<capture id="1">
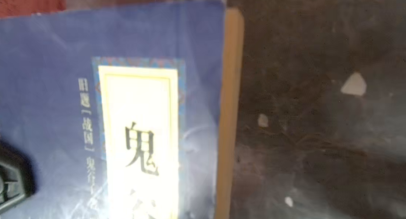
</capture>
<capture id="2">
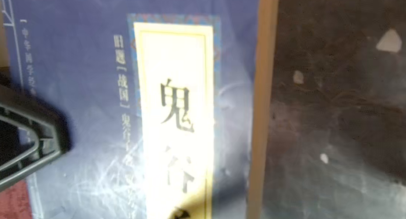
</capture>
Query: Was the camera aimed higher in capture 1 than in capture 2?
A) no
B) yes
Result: B)
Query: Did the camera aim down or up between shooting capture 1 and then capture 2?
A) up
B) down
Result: B)
